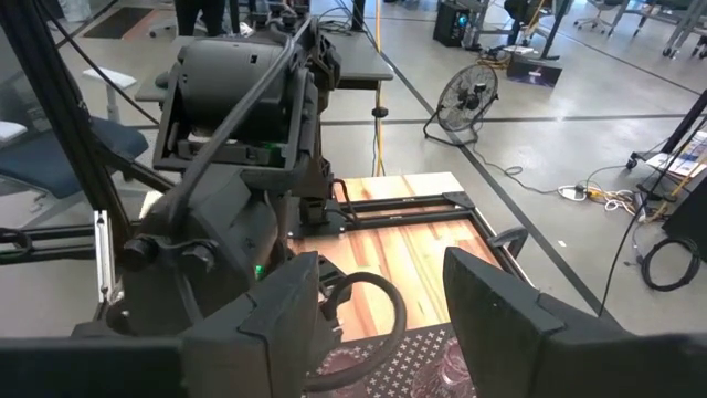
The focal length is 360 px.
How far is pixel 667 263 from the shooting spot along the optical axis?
6.571ft

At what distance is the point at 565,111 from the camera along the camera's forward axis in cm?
354.6

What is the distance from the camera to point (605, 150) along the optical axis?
2.987 metres

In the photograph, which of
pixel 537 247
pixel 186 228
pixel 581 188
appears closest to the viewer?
pixel 186 228

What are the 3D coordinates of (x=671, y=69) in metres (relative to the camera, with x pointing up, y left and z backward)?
(1.814, -4.421, -4.884)

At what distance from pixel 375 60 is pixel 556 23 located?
14.065 ft

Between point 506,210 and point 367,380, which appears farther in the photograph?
point 506,210

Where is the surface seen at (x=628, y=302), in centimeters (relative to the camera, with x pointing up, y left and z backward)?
(-50.7, -138.7, -176.8)

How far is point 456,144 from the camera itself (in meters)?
2.869

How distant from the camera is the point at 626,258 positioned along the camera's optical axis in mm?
2012

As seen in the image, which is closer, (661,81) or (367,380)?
(367,380)

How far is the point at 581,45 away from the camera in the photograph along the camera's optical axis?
5.257m

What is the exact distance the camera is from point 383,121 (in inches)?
121.25

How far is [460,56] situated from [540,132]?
199.4 cm

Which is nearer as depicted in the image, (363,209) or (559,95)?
(363,209)

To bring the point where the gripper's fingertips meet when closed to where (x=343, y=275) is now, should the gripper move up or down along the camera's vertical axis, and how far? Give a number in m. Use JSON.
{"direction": "down", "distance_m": 0.050}

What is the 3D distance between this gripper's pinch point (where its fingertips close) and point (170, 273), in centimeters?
9.7

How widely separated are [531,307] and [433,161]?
2.646 metres

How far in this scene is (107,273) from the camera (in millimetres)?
605

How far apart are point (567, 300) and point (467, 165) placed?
1.179m

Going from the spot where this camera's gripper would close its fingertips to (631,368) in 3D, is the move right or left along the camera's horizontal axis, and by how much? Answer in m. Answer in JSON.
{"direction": "right", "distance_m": 0.023}

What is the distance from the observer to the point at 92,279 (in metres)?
0.694

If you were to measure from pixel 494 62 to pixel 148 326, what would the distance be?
5.061 metres

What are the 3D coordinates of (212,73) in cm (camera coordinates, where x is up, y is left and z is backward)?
(6.9, 7.5, -19.3)

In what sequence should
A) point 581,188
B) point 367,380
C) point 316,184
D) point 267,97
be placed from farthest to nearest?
point 581,188 → point 316,184 → point 367,380 → point 267,97

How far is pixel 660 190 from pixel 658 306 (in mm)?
1094

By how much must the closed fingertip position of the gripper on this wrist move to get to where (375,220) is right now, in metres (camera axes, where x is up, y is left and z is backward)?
(-0.025, -0.043, -0.680)
